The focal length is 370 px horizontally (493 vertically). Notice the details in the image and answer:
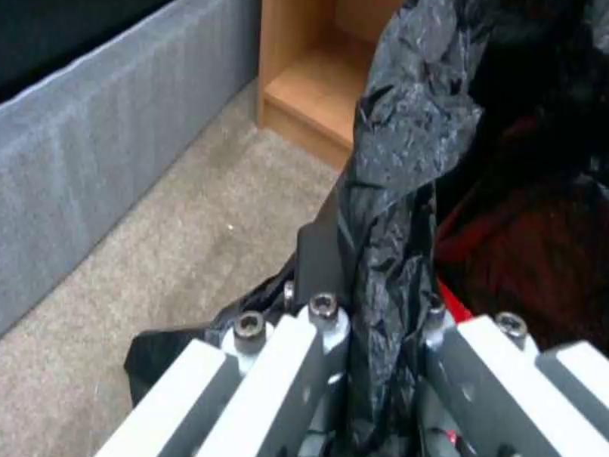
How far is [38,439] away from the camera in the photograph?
401mm

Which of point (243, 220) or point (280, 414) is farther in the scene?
point (243, 220)

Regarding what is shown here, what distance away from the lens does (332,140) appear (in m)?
0.659

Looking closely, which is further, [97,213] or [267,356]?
[97,213]

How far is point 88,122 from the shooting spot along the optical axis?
1.465 ft

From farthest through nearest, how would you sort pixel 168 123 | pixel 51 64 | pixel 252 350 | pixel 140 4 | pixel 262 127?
pixel 262 127
pixel 168 123
pixel 140 4
pixel 51 64
pixel 252 350

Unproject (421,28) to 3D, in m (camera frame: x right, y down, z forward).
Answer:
(0.039, -0.050, 0.119)

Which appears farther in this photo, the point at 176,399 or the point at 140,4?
the point at 140,4

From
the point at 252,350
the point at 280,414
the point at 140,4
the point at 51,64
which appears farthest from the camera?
the point at 140,4

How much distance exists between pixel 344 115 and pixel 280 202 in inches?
6.89

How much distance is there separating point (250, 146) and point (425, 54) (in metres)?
0.587

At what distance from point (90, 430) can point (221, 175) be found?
0.335 metres

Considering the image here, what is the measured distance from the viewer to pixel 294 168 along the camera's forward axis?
2.200ft

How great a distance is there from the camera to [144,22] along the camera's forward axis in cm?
50.7

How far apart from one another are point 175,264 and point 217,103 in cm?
26.4

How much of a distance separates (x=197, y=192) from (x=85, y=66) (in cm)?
20.9

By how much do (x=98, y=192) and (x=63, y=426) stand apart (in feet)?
0.707

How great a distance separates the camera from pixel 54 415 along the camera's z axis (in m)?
0.414

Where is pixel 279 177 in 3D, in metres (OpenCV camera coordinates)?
(-0.042, -0.067, 0.651)

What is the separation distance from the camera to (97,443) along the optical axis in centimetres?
40.5

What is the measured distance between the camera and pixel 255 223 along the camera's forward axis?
59.0 cm

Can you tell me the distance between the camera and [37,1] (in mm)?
384

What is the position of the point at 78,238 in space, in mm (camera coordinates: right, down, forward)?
(-296, 9, 491)
